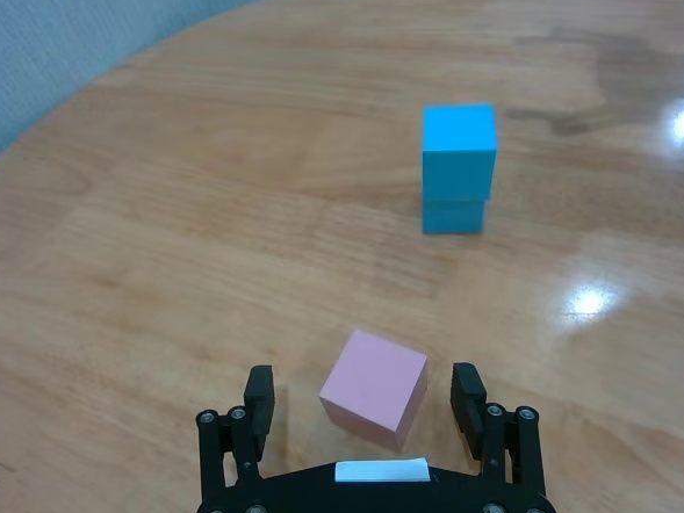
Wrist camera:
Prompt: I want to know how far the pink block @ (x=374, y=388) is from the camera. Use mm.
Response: 162

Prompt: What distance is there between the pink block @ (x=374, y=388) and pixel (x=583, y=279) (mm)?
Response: 116

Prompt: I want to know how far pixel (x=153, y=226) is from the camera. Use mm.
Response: 273

